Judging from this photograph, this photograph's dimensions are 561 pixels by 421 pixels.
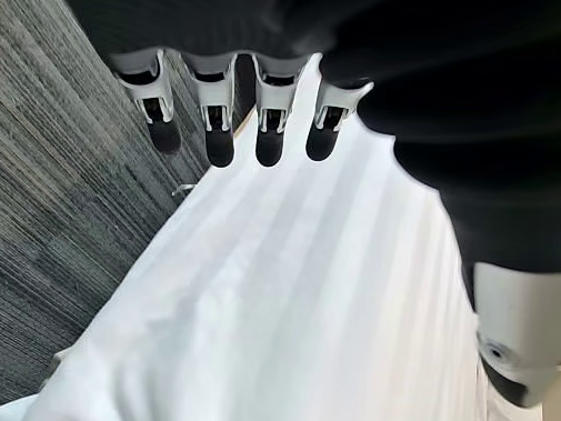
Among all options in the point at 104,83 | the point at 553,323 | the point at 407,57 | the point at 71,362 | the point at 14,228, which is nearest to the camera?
the point at 407,57

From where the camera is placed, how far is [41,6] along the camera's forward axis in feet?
1.709

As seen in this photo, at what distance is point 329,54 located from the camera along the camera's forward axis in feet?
0.221

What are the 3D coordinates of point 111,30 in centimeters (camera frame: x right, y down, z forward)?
(-3.5, -3.7, 7.4)

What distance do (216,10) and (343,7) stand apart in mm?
23

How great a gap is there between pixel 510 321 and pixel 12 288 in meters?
0.582

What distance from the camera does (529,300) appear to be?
0.262 feet

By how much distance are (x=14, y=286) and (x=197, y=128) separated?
47.2 cm

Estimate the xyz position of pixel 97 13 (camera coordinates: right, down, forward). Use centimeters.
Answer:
(-3.6, -3.8, 6.9)

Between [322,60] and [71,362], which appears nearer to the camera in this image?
[322,60]

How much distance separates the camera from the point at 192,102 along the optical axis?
0.782 metres

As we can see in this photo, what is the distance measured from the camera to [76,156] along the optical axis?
1.827 ft

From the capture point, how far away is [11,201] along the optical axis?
474mm

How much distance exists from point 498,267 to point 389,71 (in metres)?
0.049

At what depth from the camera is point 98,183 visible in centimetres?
58.6

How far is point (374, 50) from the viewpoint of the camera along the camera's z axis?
0.061m

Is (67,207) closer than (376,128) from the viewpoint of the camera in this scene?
No

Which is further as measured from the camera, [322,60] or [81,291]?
[81,291]

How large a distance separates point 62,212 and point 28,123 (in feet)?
0.441

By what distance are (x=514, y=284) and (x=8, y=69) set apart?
0.622 m

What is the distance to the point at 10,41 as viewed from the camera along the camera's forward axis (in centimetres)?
48.4

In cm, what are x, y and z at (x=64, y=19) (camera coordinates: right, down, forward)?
(-33.5, -29.6, 55.1)

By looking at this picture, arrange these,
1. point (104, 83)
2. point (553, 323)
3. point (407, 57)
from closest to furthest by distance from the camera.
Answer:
point (407, 57) < point (553, 323) < point (104, 83)
